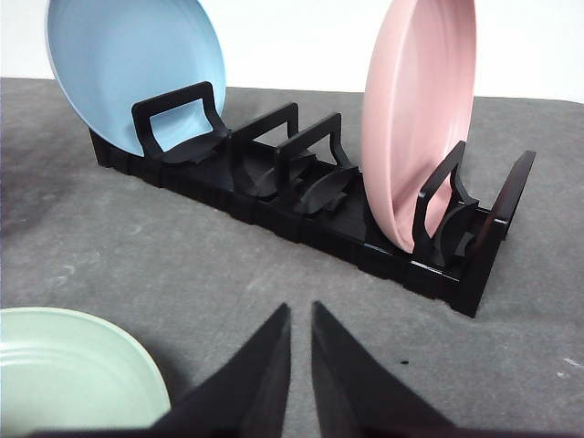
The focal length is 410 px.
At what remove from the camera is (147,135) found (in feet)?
1.325

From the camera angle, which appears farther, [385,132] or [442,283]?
[442,283]

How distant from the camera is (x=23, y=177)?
1.376 ft

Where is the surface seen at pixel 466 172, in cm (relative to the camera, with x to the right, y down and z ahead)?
(18.5, -5.0, 45.9)

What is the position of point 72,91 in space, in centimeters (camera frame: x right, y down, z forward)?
(-20.0, -11.1, 36.5)

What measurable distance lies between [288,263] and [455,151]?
0.155 metres

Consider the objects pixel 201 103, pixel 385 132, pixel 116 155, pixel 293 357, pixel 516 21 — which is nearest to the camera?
pixel 385 132

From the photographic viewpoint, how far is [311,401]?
228 mm

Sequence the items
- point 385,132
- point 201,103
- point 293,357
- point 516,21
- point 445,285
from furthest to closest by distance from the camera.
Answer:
1. point 516,21
2. point 201,103
3. point 445,285
4. point 293,357
5. point 385,132

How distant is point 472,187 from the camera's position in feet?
1.422

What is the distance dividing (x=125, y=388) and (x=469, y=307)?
0.217 metres

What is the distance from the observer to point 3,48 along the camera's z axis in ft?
2.242

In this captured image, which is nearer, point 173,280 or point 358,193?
point 173,280

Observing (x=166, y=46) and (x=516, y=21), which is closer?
(x=166, y=46)

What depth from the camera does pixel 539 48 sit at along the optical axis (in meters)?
0.628

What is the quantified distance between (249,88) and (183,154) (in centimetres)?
29.9

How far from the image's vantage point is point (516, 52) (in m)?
0.633

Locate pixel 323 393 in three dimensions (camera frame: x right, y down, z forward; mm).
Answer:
(5, 41, 95)

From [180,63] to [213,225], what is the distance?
0.707 feet

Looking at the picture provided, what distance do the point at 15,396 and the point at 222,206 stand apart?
0.679 feet

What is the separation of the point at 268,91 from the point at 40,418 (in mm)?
571

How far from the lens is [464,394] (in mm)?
234

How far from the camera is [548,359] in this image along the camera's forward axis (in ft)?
0.839
